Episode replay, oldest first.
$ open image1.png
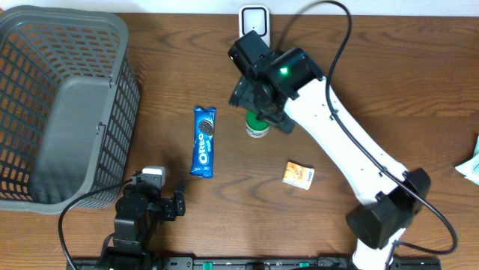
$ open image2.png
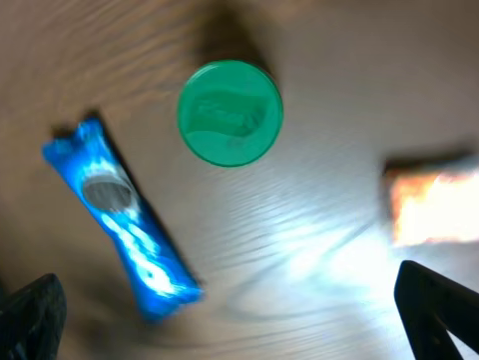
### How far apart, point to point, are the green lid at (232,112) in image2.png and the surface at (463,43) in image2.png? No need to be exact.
7 in

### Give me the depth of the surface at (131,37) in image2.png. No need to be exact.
11 in

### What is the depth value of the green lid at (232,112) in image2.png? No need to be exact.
8 in

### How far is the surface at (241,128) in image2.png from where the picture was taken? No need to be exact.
8 in

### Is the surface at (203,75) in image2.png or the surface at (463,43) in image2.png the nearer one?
the surface at (203,75) in image2.png

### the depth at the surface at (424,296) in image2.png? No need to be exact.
3 in

